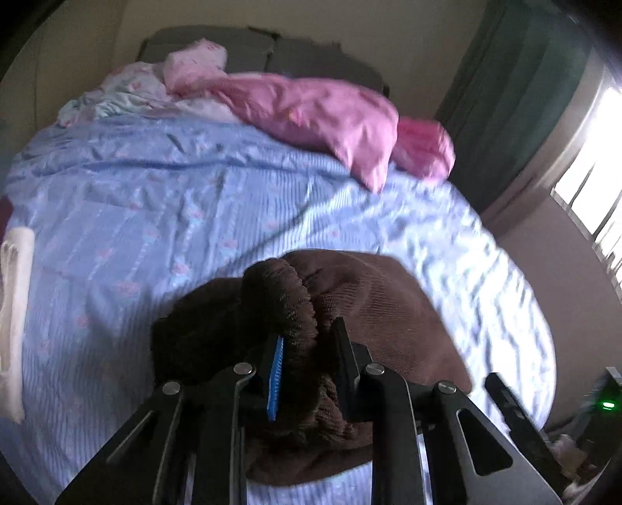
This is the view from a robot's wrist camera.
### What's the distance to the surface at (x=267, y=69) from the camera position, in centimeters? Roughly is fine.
115

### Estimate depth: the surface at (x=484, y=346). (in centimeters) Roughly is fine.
33

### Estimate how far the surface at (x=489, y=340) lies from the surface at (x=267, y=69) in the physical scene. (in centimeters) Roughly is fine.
173

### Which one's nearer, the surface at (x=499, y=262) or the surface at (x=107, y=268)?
surface at (x=107, y=268)

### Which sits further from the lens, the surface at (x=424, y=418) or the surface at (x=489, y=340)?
surface at (x=489, y=340)

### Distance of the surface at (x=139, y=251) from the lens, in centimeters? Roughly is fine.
23

